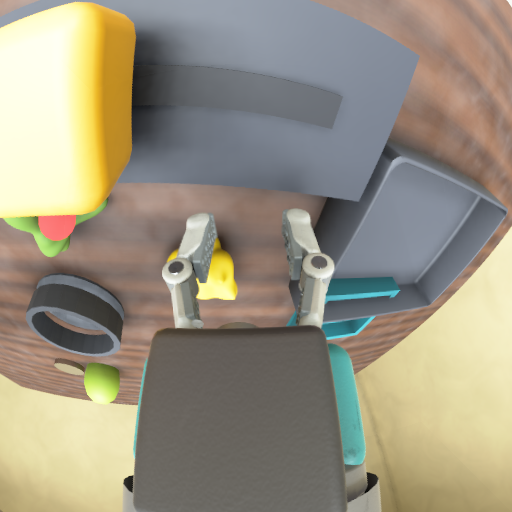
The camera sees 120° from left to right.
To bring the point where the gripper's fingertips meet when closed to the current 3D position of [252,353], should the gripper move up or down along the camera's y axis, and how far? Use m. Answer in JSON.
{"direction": "down", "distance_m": 0.026}

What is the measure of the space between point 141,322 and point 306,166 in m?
0.267

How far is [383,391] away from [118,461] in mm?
2771

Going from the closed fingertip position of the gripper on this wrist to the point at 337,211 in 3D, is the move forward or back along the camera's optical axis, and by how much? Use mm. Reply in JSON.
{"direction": "forward", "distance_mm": 50}

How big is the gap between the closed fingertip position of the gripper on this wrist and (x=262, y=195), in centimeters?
6.8

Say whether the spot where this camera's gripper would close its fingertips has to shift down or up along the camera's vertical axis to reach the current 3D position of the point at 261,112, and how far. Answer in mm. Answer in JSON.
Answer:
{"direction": "up", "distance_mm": 46}

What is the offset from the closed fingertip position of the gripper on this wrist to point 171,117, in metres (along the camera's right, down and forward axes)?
(-0.030, -0.045, -0.037)

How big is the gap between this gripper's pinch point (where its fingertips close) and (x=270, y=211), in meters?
0.076

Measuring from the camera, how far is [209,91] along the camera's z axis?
0.076 metres

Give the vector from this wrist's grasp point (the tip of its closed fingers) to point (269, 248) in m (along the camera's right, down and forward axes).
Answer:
(0.016, 0.004, 0.100)

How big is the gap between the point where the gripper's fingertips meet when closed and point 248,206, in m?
0.068

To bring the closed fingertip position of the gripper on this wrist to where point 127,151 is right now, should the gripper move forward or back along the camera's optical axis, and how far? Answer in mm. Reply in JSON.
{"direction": "back", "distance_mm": 58}

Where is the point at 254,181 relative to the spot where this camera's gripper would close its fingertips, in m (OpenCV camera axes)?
(0.003, -0.025, -0.007)

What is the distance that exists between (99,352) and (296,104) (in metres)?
0.318

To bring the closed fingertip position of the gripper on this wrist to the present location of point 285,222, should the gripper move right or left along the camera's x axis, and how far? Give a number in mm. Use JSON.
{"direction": "right", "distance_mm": 18}

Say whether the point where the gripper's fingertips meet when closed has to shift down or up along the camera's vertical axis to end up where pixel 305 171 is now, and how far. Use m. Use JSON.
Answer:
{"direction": "up", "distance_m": 0.030}

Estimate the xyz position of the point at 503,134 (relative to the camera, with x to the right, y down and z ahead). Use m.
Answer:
(0.278, -0.136, 0.148)

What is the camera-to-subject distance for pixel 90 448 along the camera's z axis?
142.3 cm

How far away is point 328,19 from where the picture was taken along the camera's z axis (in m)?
0.060

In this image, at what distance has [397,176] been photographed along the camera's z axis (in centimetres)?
17.5
